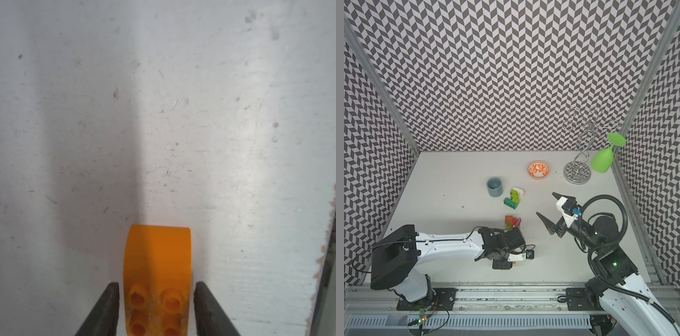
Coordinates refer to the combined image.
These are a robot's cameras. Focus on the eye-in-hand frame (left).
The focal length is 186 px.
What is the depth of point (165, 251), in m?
0.084
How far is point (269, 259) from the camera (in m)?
0.095
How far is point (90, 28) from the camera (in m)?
0.078
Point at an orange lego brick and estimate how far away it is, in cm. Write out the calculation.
Pixel: (157, 261)
Edges: (123, 280), (191, 280)
Apparent span = 191 - 123 = 68 px
Physical span ≈ 2.9 cm
Depth = focal length × physical span / apparent span = 186 × 2.9 / 68 = 7.9 cm
